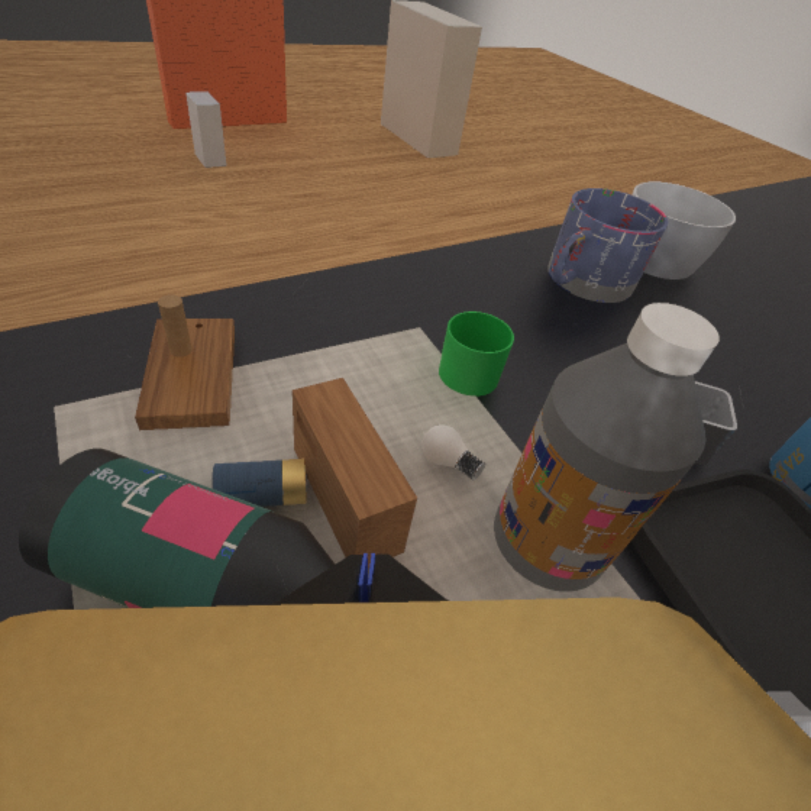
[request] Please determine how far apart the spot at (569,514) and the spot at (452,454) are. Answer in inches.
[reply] 3.8
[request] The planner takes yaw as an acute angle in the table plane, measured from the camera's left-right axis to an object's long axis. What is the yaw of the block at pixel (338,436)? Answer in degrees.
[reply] 62
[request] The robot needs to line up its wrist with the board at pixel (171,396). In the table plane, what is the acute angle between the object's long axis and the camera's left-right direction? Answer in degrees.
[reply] 79
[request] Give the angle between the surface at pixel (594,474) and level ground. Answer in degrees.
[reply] 90
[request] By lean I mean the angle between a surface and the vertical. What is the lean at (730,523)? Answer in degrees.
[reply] 90
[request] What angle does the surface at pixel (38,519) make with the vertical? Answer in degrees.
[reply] 49
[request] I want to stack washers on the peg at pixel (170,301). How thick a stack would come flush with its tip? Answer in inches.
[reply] 1.6
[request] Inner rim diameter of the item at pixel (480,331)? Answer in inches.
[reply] 1.8
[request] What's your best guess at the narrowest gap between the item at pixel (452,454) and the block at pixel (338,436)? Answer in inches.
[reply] 1.6
